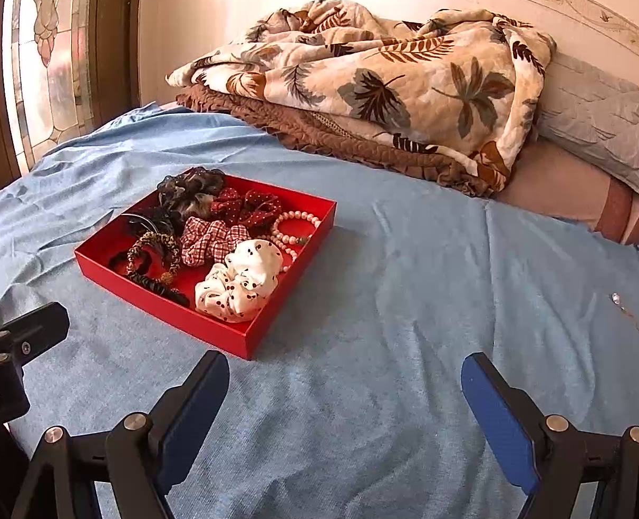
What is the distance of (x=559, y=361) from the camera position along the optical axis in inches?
10.59

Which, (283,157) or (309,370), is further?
(283,157)

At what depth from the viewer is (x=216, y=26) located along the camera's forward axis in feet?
2.89

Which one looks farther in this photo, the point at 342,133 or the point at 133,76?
the point at 133,76

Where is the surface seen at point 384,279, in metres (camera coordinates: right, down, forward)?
(0.073, 0.023, 0.360)

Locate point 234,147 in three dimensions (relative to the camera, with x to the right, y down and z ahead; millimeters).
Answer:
(-175, -226, 614)

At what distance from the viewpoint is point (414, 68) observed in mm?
502

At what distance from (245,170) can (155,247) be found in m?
0.26

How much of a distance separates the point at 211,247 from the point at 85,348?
16.8cm

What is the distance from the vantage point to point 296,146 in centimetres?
65.1

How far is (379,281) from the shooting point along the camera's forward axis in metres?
0.35

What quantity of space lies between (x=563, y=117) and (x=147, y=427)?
27.80 inches

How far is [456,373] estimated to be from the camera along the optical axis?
0.26 m

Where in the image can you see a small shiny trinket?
(617, 298)

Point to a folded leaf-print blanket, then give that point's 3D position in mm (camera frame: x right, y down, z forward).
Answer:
(381, 75), at (109, -339, 520)

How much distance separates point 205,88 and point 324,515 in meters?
0.90

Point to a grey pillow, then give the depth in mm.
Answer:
(599, 125), 418 mm

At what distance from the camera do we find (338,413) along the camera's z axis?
0.23 m

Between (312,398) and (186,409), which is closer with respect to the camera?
(186,409)

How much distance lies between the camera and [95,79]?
0.86m
